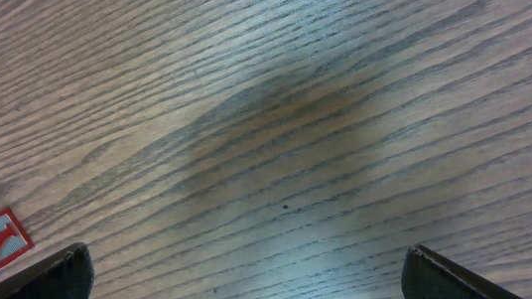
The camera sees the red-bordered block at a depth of 182 mm.
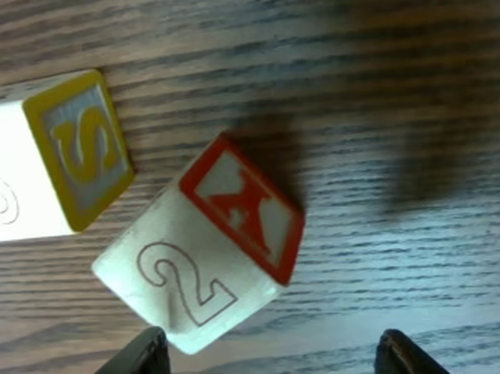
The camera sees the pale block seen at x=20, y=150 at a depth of 93 mm.
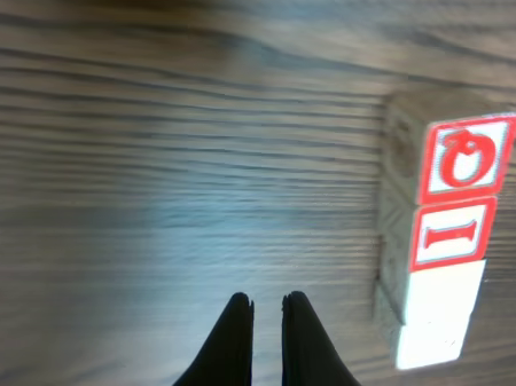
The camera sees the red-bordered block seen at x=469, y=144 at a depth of 116 mm.
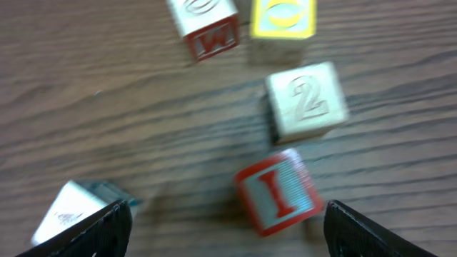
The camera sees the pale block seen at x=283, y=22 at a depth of 116 mm.
